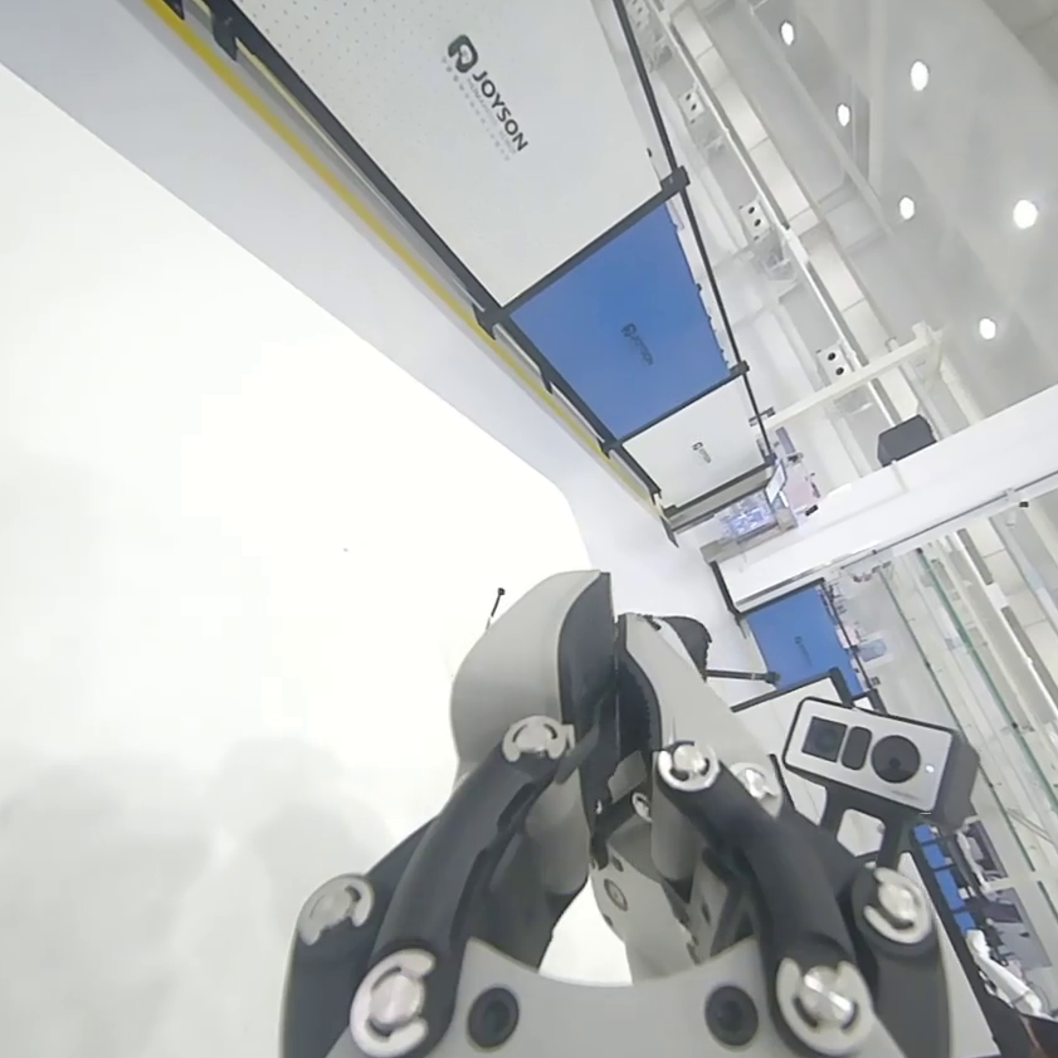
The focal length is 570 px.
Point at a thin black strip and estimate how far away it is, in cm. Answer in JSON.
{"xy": [677, 181], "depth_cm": 192.8}
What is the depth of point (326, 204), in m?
1.477
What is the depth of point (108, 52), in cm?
100.2
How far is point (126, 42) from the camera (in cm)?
104.4
